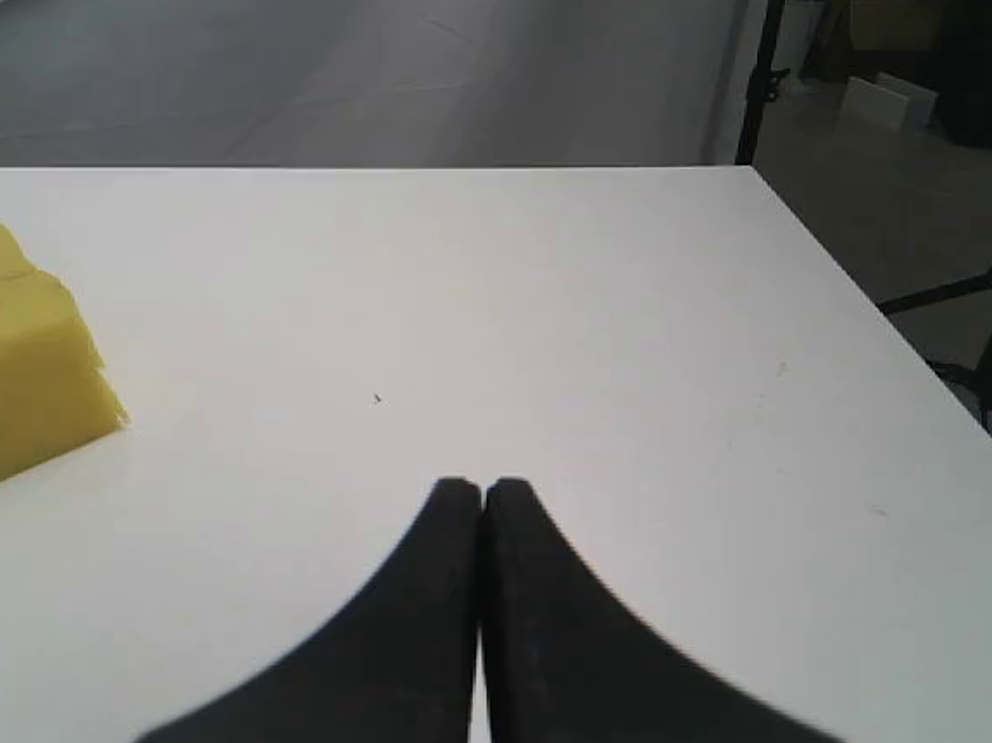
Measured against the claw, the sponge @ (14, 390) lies left.
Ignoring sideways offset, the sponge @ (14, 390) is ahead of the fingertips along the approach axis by 0.24m.
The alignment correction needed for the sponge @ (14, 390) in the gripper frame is 0.19m left and 0.07m down.
